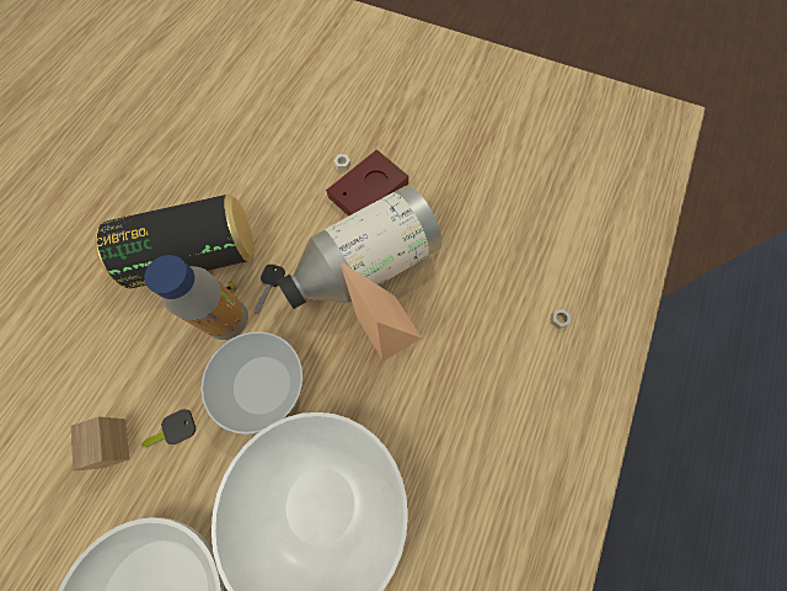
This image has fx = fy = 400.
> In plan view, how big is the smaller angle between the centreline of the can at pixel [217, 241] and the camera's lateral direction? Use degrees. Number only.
15
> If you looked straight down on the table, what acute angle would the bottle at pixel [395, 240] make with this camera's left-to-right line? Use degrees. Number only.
32
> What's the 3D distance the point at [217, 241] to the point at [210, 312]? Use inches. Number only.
3
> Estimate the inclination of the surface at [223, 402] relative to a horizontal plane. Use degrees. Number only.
57
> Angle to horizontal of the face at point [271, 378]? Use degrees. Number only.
0
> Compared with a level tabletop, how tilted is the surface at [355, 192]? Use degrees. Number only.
0
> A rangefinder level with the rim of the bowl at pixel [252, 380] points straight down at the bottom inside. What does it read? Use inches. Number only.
1
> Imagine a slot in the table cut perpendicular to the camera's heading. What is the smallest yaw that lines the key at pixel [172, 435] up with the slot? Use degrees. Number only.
27
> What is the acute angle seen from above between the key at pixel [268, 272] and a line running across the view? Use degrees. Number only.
72
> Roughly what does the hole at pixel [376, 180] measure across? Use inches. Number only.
1
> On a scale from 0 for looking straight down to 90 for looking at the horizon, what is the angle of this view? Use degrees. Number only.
20
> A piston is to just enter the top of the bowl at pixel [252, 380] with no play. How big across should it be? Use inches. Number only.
3
